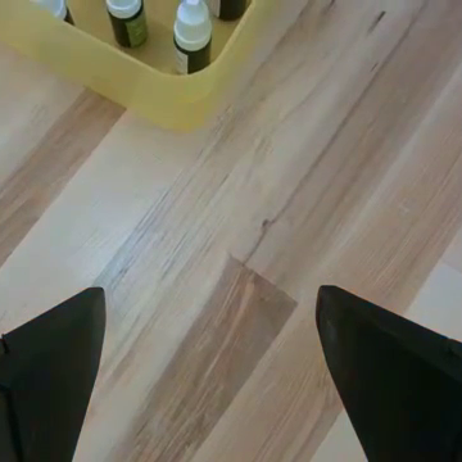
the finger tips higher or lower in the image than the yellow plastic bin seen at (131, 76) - Lower.
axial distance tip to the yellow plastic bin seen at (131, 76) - 0.096 m.
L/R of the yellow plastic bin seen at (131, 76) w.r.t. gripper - Left.
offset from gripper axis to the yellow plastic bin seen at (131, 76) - 0.030 m left; 0.058 m up.
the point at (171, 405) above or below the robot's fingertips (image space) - Below.
